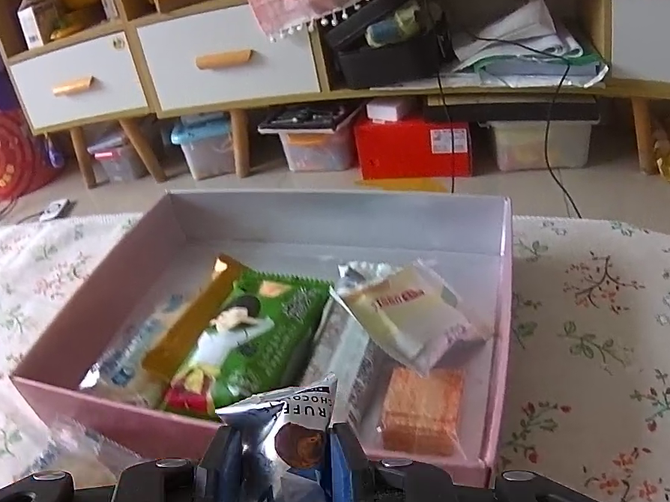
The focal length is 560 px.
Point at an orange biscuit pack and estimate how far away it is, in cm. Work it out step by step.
Location: (423, 413)
Endpoints: (380, 409), (461, 414)
Span in pixels = √((461 − 380)² + (414 − 409)²) = 81 px
Physical span ≈ 3.7 cm
Distance = focal length × physical span ÷ span in pixels = 560 × 3.7 ÷ 81 = 25.6 cm
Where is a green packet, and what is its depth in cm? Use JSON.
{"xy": [246, 345], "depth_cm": 26.7}
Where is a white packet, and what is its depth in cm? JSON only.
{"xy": [408, 315], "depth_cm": 27.1}
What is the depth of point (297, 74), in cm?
101.5
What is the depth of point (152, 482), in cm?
8.5
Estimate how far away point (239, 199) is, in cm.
39.6
